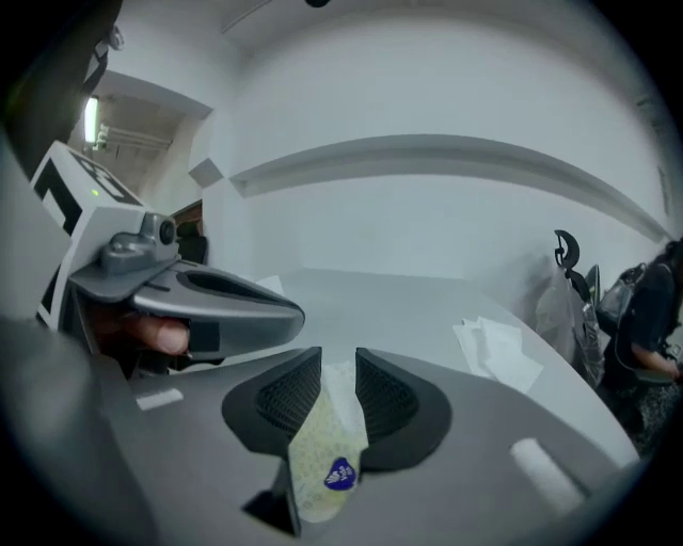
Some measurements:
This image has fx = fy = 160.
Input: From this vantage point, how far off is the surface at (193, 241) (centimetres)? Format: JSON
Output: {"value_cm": 110.2}
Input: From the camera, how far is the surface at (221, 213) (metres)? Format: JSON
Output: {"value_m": 1.054}
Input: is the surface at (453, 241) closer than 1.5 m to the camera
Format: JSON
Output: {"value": true}
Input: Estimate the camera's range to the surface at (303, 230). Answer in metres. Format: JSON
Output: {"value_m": 1.037}
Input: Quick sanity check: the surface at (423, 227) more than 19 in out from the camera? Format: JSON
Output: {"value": true}
